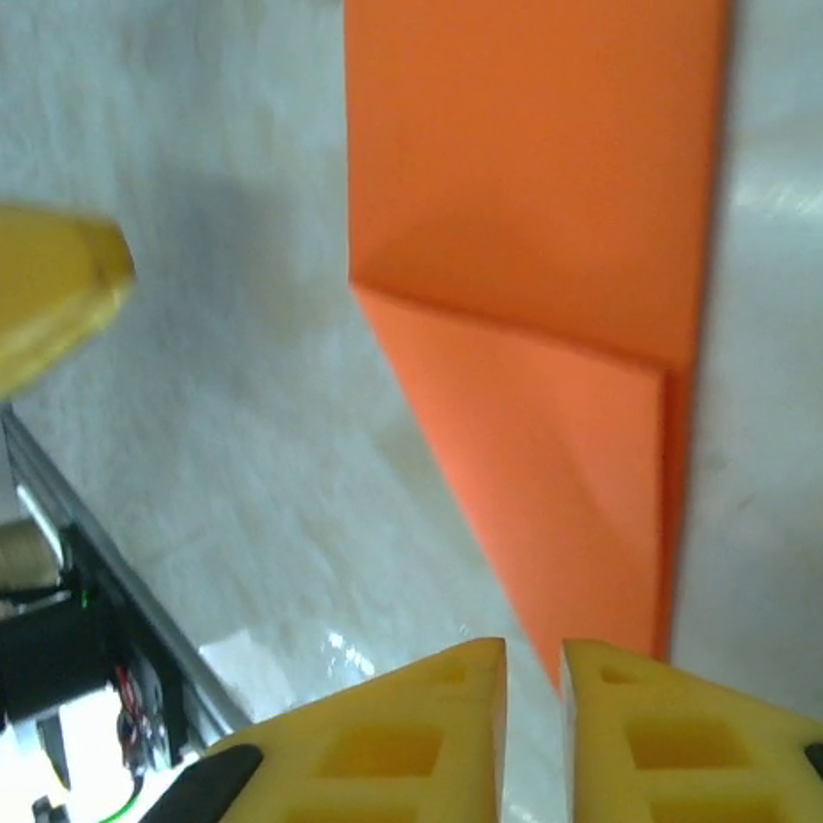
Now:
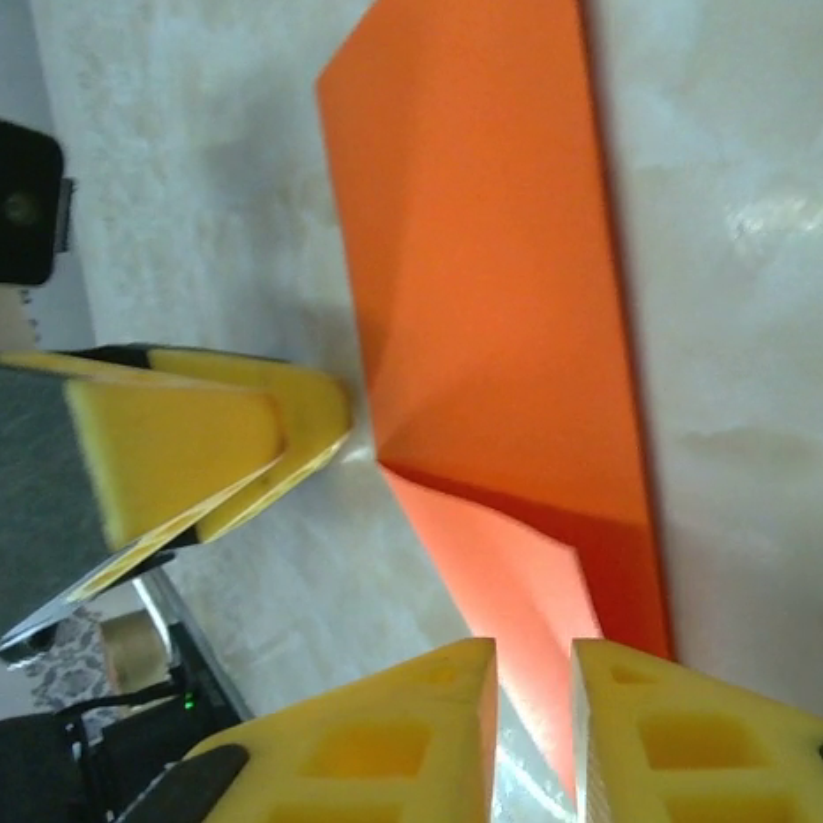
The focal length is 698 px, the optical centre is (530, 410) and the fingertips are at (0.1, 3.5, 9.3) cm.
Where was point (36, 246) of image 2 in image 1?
out of view
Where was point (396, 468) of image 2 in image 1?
[377, 286]
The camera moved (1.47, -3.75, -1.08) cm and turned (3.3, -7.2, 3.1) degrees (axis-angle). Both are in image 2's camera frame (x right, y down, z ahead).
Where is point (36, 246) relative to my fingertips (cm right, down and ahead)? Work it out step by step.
In image 1: out of view, so can't triangulate
Estimated depth ~ 19.2 cm
Right of the camera ~ -13.8 cm
Down from the camera ~ -4.6 cm
From the fingertips = (right, down, depth) - fingertips = (-13.8, -4.6, 19.2) - (0.1, 3.5, 9.3) = (-13.9, -8.1, 9.9) cm
If I closed now, would that point be between the fingertips? no
